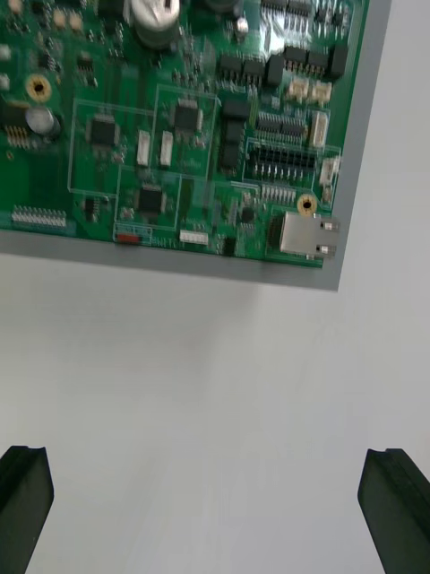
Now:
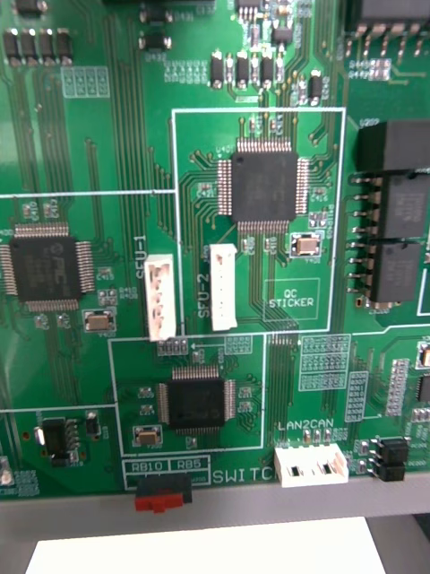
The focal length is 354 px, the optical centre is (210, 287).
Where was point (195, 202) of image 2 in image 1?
[161, 118]
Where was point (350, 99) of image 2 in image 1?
[218, 94]
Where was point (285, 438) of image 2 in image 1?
[185, 226]
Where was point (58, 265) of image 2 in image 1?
[107, 133]
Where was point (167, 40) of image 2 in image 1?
[159, 63]
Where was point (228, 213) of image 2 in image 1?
[172, 125]
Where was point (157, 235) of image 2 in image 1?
[145, 126]
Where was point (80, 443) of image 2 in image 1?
[98, 211]
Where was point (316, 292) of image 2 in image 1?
[202, 162]
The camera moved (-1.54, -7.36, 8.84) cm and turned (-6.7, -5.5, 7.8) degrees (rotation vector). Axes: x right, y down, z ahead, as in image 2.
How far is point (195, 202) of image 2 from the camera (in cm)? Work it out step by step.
Same point in image 1: (161, 118)
Lens distortion: small
With the camera's turn undone = (161, 118) rotated by (6.7, 5.5, -7.8) degrees = (167, 73)
Parallax in y = 73 − 202 = -129 px
Pixels from centre = 73 − 287 = -214 px
Depth = (focal length × move down − pixels from centre × move ahead) / parallax = (354 × (-7.36) − (-214) × 8.84) / (-129) = (-2605.44 − (-1891.76)) / (-129) = -713.68 / (-129) = 5.5 cm
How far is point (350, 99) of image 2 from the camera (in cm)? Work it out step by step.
Same point in image 1: (218, 94)
Lens distortion: small
With the camera's turn undone = (218, 94) rotated by (6.7, 5.5, -7.8) degrees = (223, 34)
Parallax in x = 223 − 350 = -127 px
Pixels from centre = 223 − 210 = 13 px
Depth = (focal length × move right − pixels from centre × move ahead) / parallax = (354 × (-1.54) − 13 × 8.84) / (-127) = (-545.16 − 114.92) / (-127) = -660.08 / (-127) = 5.2 cm
